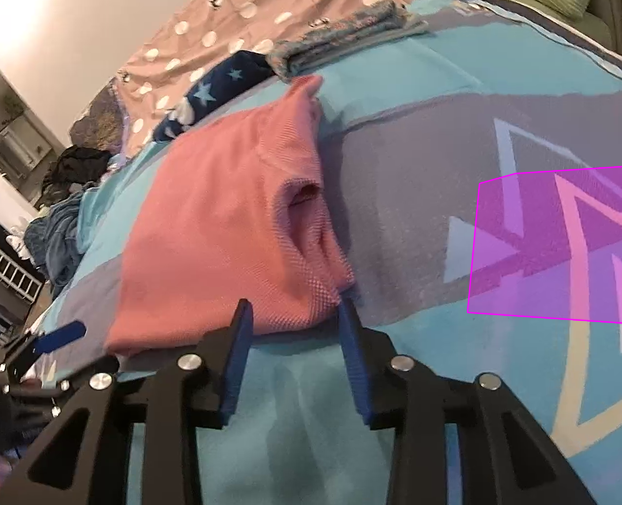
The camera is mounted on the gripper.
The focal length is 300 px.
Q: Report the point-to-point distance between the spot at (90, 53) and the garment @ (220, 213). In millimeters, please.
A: 1727mm.
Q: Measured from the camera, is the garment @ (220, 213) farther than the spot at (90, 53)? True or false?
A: False.
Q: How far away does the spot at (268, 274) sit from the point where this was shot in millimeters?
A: 147mm.
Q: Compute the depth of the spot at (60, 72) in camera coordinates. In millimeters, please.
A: 1058mm.
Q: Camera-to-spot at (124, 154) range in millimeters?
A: 1067mm.
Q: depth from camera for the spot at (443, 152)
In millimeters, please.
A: 166mm.
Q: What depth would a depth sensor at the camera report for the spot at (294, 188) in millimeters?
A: 149mm.
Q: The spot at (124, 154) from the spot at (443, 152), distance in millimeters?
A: 1312mm.
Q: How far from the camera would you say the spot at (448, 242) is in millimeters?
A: 129mm.
